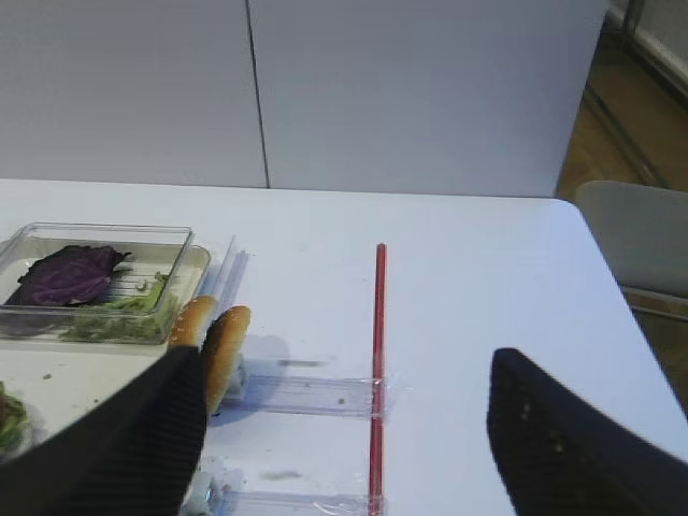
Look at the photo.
Seen from the camera, the surface at 458,183 lies at a depth of 73.1 cm.
Between the surface at 414,39 and the surface at 655,89, the lens is nearest to the surface at 414,39.
The surface at 316,80 has a depth from the camera of 65.1 cm.
